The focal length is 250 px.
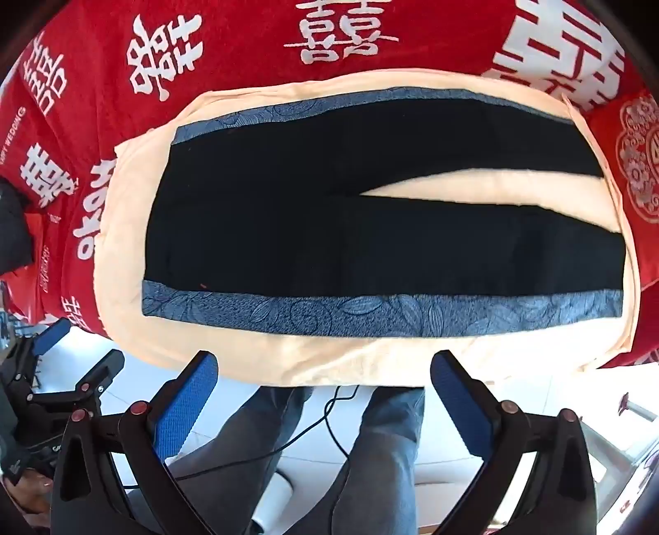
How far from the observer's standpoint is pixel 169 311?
37.0 centimetres

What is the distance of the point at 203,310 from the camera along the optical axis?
364 millimetres

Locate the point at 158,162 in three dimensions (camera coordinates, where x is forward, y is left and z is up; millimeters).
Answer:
(417, 355, 244)

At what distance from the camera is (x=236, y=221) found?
0.356m

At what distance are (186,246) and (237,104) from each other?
292 millimetres

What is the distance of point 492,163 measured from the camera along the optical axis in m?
0.290

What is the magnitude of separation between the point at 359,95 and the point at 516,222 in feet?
1.042

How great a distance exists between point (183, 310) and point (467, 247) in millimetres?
435

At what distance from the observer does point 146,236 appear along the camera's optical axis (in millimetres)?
388

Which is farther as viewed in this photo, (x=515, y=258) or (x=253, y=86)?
(x=253, y=86)

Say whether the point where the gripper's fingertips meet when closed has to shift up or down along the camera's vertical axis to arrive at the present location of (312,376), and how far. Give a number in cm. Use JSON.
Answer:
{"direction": "down", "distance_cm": 10.9}

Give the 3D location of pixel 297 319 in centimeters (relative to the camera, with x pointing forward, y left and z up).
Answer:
(33.9, 3.6, -5.9)

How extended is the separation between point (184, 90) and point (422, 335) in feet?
2.079

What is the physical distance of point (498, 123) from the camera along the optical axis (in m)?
0.286

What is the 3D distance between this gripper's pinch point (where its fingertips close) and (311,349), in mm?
221

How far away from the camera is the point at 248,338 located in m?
0.357

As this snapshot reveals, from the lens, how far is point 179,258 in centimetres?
36.9

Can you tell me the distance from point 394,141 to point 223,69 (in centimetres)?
35.8

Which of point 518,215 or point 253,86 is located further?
point 253,86

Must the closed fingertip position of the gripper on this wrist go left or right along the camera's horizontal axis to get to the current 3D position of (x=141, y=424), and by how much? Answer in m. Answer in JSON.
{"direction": "left", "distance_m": 0.064}

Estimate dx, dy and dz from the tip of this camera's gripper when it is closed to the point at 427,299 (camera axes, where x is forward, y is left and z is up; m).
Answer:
(0.167, -0.128, 0.007)

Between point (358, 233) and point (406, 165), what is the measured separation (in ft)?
0.398

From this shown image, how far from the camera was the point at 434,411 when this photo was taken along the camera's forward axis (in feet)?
2.484

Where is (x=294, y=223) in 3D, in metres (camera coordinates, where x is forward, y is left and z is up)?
(0.338, 0.041, 0.072)
